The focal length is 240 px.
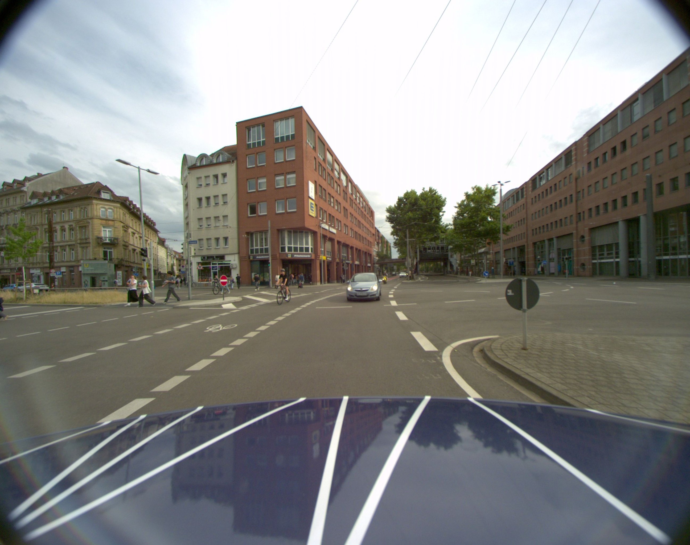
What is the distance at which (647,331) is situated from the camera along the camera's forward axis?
615cm

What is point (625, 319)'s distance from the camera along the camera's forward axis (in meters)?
7.57

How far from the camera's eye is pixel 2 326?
9.71 meters

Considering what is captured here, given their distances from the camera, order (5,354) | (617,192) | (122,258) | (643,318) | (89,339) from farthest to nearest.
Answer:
(122,258) > (617,192) > (643,318) > (89,339) > (5,354)

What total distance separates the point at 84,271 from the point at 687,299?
222 feet

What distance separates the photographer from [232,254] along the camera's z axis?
33.0 metres

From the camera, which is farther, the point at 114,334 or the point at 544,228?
the point at 544,228

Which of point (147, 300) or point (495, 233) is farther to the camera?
point (495, 233)

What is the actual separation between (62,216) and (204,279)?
1315 inches

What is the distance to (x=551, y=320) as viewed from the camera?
7710 millimetres

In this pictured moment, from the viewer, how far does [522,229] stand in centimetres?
5414

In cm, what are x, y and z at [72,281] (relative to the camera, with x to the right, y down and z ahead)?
(-4828, 104, 4267)

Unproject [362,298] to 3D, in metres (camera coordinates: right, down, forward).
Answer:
(0.83, 1.18, 12.38)

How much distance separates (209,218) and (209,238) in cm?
290

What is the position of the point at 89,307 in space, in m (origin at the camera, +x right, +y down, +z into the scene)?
(-14.25, 1.81, 13.43)

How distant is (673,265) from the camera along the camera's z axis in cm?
2977

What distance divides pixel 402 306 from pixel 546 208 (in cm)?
4916

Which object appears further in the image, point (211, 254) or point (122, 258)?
point (122, 258)

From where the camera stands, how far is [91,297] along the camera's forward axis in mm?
15221

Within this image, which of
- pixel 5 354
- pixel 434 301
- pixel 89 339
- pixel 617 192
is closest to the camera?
pixel 5 354

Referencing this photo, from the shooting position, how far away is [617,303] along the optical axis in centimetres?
1018

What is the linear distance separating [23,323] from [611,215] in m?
50.7

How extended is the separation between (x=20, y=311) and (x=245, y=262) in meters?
19.8
